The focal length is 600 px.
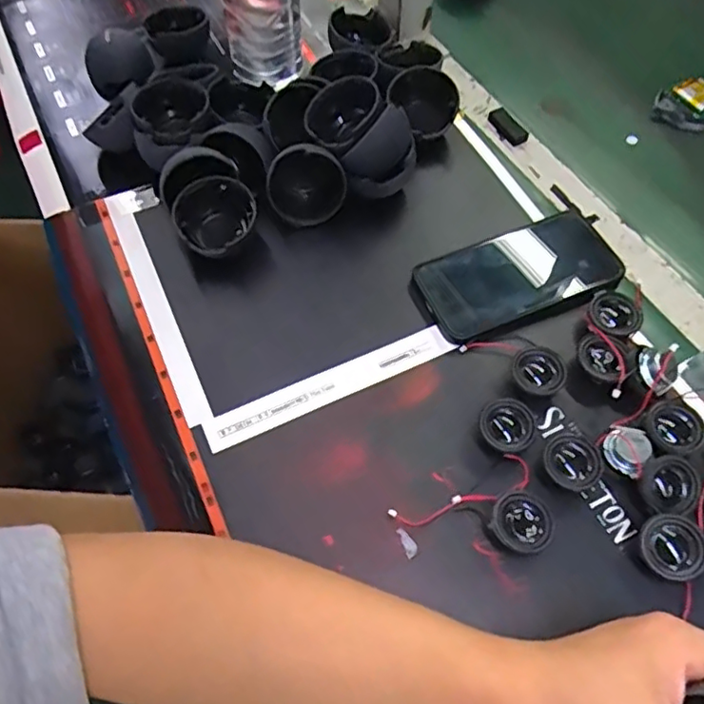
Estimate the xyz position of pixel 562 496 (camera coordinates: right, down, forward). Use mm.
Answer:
(134, 92, 382)

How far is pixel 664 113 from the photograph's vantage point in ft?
1.81

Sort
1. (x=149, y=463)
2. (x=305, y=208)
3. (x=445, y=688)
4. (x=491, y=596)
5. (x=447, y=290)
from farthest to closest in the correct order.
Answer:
1. (x=305, y=208)
2. (x=447, y=290)
3. (x=149, y=463)
4. (x=491, y=596)
5. (x=445, y=688)

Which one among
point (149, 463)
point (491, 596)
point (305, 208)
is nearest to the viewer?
point (491, 596)

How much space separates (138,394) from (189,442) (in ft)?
0.18

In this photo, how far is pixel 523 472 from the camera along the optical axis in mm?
379

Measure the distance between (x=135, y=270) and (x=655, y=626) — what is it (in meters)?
0.41

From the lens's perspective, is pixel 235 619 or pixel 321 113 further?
pixel 321 113

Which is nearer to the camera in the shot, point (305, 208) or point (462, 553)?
point (462, 553)

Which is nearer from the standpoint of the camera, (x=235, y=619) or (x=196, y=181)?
(x=235, y=619)

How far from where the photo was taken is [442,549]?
14.24 inches

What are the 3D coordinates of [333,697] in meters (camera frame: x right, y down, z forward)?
(-0.009, 0.169, 0.294)

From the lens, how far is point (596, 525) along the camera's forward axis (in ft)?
1.21

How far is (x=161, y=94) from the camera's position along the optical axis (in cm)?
48.6

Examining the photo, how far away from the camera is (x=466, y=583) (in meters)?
0.36

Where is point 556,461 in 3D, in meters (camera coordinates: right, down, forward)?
(0.126, 0.068, 0.370)

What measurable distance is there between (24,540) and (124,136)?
36.2 centimetres

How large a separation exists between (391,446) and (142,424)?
169mm

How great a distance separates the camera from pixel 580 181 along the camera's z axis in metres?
0.51

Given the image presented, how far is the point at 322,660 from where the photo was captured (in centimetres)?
28.8

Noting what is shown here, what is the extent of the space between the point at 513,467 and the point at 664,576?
10.1 centimetres

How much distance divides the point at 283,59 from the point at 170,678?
47.5 cm

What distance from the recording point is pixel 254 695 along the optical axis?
297mm
